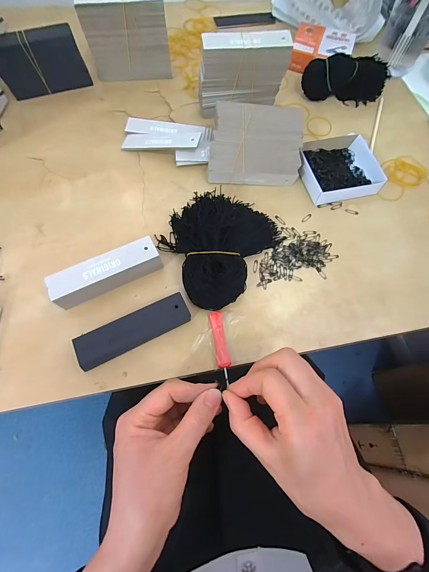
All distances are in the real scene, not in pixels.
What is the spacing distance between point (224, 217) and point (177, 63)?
15.53 inches

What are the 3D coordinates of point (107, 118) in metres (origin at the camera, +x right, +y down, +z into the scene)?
(-0.179, -0.278, 0.458)

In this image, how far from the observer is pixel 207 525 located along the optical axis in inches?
13.33

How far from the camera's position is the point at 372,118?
0.491m

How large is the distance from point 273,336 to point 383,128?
0.434m

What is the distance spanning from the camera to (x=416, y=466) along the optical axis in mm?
670

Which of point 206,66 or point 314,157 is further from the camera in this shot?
point 314,157

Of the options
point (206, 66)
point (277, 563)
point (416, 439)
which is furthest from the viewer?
point (416, 439)

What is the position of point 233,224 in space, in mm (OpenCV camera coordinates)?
(24, -77, 342)

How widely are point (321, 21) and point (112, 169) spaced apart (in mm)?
519

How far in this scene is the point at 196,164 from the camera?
0.424 meters

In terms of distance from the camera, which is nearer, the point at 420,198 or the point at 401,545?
the point at 401,545

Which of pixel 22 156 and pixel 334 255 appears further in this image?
pixel 22 156

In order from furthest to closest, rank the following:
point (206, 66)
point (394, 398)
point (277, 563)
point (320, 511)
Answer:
1. point (394, 398)
2. point (206, 66)
3. point (277, 563)
4. point (320, 511)

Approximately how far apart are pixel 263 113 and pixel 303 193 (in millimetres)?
128

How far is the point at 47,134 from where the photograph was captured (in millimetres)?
437

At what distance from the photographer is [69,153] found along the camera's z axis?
1.398ft

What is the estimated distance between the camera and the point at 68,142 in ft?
1.425

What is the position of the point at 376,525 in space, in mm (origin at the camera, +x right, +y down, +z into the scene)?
(118, 173, 200)

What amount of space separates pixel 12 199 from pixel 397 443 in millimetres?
979

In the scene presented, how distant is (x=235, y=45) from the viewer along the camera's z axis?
382 millimetres

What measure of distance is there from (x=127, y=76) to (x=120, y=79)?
13mm

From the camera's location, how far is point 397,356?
1030mm
